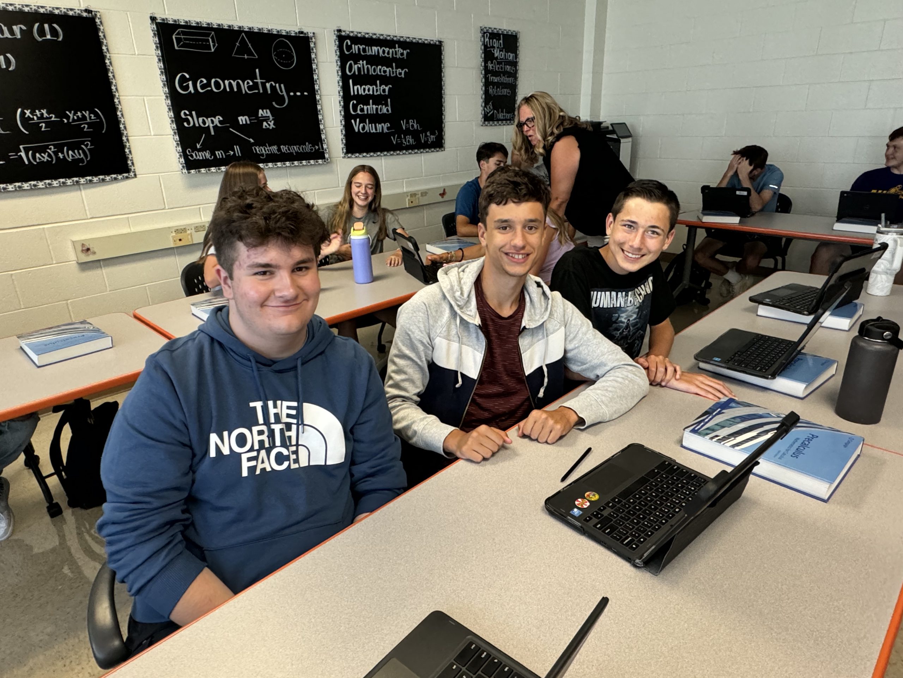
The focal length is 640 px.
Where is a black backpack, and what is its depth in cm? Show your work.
Position in the image: (82, 450)
Endpoints: (78, 507), (85, 399)
Span in the image = √((85 - 78)² + (507 - 399)²) = 108 px
True span ≈ 31.5 cm
Depth = focal length · true span / span in the image = 640 · 31.5 / 108 = 186.7 cm
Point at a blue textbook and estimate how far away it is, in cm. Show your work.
Position in the image: (786, 457)
Endpoints: (692, 423), (849, 467)
Span in the image = √((849 - 692)² + (467 - 423)²) = 163 px
True span ≈ 27.6 cm
Depth = focal length · true span / span in the image = 640 · 27.6 / 163 = 108.4 cm
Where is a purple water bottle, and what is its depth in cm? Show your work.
Position in the image: (361, 254)
Endpoints: (358, 221), (363, 283)
Span in the image = √((363 - 358)² + (283 - 221)²) = 62 px
True span ≈ 21.7 cm
Depth = focal length · true span / span in the image = 640 · 21.7 / 62 = 224.0 cm
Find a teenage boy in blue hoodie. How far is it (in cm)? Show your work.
Position in the image: (246, 431)
Endpoints: (141, 648), (318, 218)
Span in the image = √((318 - 141)² + (648 - 218)²) = 465 px
True span ≈ 74.3 cm
Depth = focal length · true span / span in the image = 640 · 74.3 / 465 = 102.3 cm
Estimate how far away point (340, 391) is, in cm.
111.0
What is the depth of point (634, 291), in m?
1.659
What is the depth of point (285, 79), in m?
2.938
